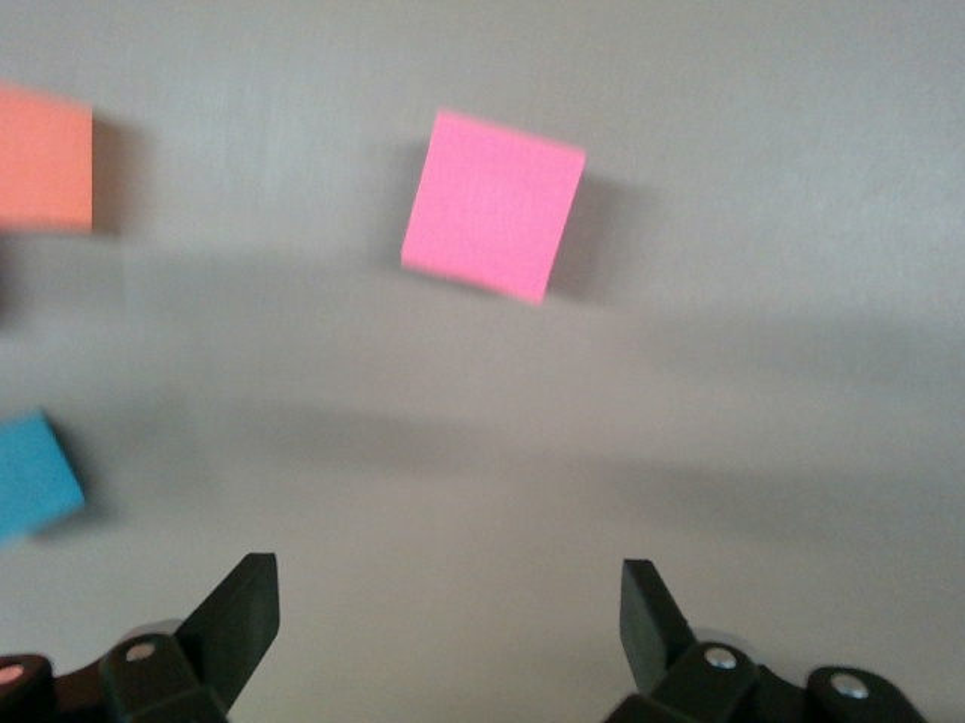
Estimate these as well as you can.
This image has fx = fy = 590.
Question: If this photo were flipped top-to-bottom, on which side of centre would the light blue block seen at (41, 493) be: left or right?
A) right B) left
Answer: B

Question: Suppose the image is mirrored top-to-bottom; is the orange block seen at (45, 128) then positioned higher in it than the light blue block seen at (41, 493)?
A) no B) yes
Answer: A

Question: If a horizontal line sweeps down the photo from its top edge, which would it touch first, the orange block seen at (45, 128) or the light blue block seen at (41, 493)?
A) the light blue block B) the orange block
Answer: B

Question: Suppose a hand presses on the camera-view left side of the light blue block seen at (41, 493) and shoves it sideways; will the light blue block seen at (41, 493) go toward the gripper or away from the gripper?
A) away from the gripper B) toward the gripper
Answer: B

